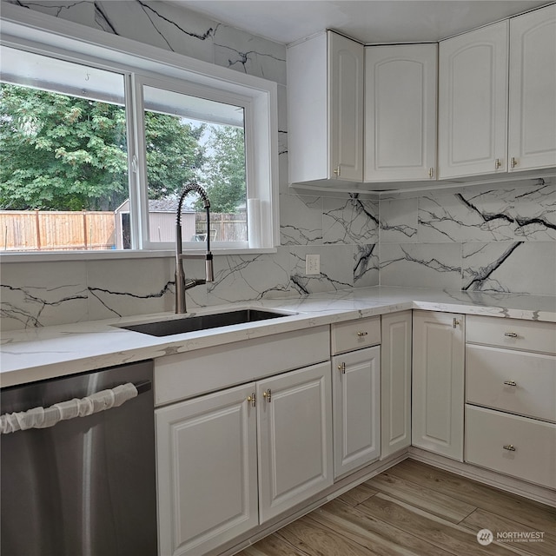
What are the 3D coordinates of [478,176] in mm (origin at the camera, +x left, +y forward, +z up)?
(-1059, 2576, 535)

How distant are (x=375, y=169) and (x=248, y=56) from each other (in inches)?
35.0

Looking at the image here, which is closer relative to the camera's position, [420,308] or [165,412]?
[165,412]

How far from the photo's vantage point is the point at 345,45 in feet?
8.30

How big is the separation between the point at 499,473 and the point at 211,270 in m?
1.63

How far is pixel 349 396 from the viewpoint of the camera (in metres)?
2.23

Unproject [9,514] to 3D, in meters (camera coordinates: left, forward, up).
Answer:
(0.68, 1.23, -0.60)

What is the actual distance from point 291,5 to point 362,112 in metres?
0.70

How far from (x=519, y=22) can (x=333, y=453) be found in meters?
2.19

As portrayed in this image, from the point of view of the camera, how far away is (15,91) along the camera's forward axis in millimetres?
1851

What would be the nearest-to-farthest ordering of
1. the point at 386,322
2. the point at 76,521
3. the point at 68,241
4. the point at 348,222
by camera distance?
1. the point at 76,521
2. the point at 68,241
3. the point at 386,322
4. the point at 348,222

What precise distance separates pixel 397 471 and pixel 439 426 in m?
0.32

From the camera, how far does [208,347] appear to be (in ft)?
5.50

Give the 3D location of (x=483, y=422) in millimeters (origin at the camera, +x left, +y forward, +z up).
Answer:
(-969, 2297, -682)

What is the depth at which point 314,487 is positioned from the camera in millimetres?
2084

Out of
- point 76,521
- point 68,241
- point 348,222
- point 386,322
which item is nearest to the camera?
point 76,521

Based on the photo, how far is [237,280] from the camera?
2484mm

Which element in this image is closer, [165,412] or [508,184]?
[165,412]

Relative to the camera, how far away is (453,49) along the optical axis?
2.54m

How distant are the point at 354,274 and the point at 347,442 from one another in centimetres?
121

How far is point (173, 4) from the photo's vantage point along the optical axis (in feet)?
7.07

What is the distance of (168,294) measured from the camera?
2.22 meters

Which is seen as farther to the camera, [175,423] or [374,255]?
[374,255]
